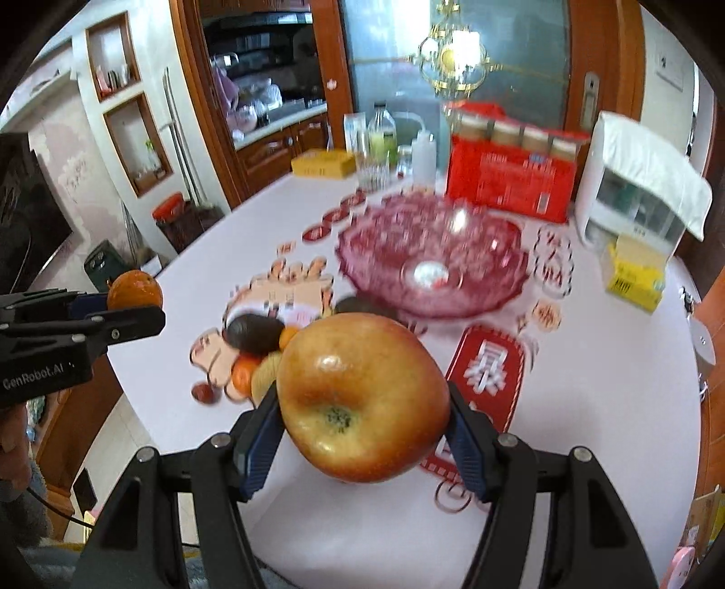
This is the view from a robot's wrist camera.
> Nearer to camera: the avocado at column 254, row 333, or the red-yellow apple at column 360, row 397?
The red-yellow apple.
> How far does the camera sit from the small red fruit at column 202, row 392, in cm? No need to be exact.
30 centimetres.
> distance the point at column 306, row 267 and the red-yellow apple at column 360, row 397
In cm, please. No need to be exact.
41 centimetres.
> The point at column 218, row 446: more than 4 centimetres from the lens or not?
Yes.
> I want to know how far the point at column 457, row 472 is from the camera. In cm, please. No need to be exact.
24 centimetres.
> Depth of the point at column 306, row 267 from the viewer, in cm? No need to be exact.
47 centimetres.
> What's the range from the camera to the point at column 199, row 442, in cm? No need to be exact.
28 centimetres.
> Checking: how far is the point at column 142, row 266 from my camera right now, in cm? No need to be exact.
124 centimetres.
